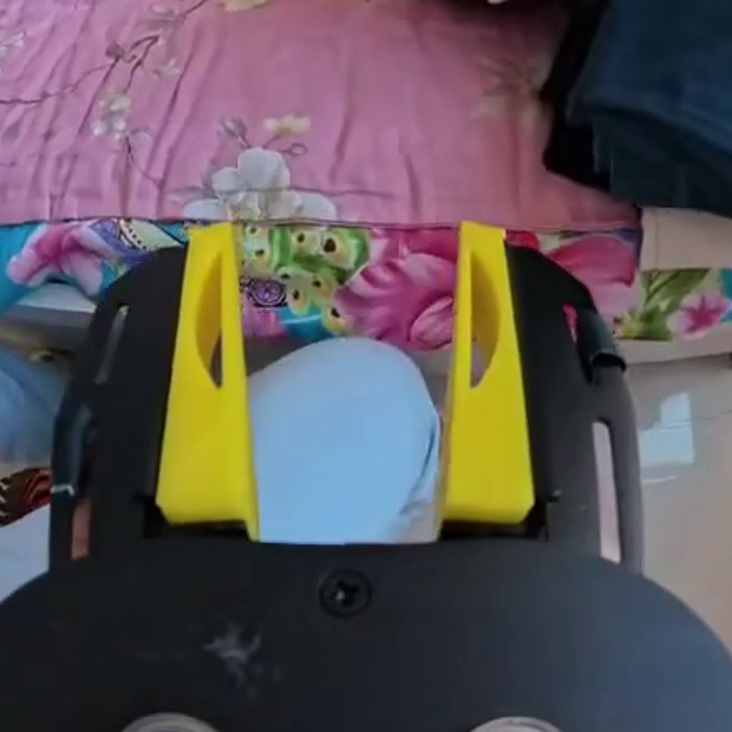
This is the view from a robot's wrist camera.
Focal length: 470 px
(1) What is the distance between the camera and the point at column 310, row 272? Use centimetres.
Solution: approx. 41.1 centimetres
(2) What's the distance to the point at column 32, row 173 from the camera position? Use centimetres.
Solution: approx. 41.3 centimetres
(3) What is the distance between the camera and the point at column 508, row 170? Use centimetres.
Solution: approx. 39.2 centimetres
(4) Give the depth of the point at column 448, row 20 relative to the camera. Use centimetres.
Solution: approx. 42.5 centimetres
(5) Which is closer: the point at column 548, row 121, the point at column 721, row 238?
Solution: the point at column 721, row 238
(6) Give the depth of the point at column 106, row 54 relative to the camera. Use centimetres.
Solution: approx. 44.9 centimetres
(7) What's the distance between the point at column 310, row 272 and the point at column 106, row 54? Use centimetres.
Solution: approx. 41.5 centimetres
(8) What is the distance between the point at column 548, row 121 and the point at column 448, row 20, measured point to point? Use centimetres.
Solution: approx. 17.6 centimetres
